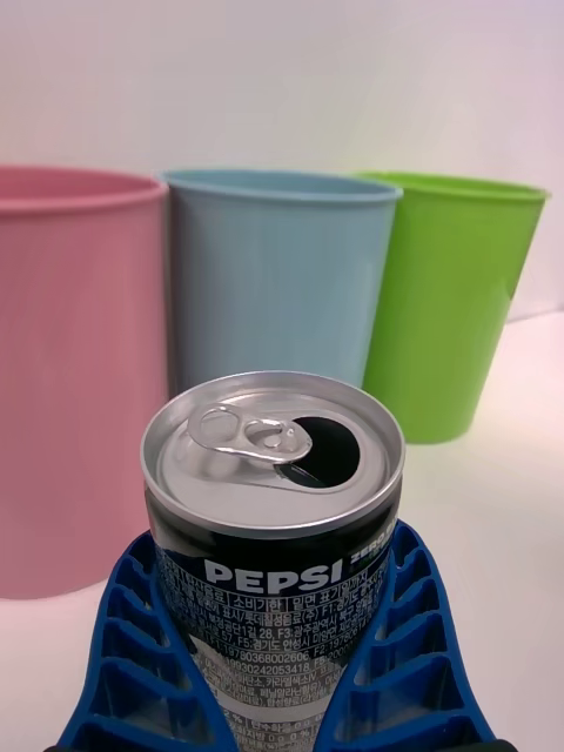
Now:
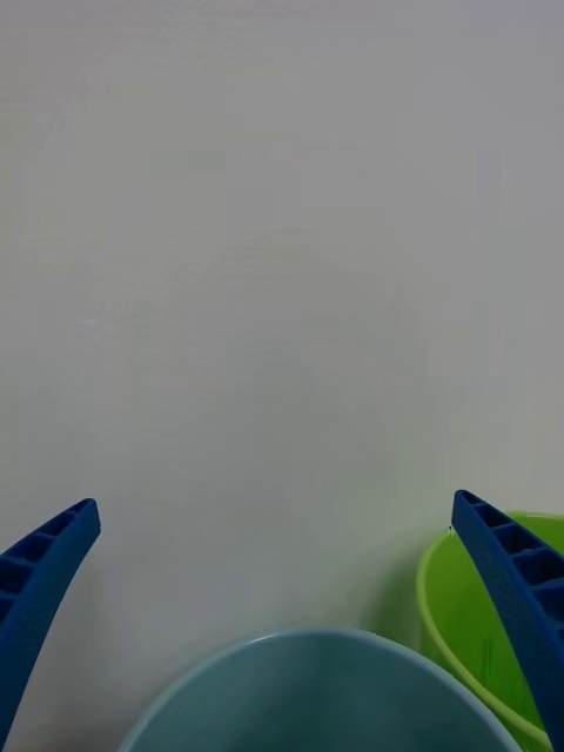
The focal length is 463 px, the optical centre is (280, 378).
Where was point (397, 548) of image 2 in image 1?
[346, 166]
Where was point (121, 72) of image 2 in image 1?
out of view
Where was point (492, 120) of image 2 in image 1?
out of view
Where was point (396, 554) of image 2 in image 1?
[345, 171]
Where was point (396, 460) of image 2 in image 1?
[353, 89]
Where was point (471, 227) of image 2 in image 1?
out of view
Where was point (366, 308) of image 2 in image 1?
out of view
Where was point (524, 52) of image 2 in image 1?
out of view
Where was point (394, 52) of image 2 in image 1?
out of view
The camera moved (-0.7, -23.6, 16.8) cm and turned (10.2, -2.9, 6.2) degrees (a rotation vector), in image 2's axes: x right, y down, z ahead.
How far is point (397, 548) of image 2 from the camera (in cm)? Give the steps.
Same point in image 1: (346, 166)
Lens distortion: small
Corrected for the turn = (346, 166) rotated by (-10.2, 2.9, -6.2) degrees = (347, 251)
Parallax in y = 251 - 548 = -297 px
Pixels from centre = 251 - 378 = -127 px
Depth = (focal length * move down - pixels from centre * move ahead) / parallax = (463 * (-23.6) - (-127) * 16.8) / (-297) = (-10926.8 - (-2133.6)) / (-297) = -8793.2 / (-297) = 29.6 cm
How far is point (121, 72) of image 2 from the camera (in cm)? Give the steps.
Same point in image 1: out of view, so can't triangulate
Depth by eye: about 17.9 cm
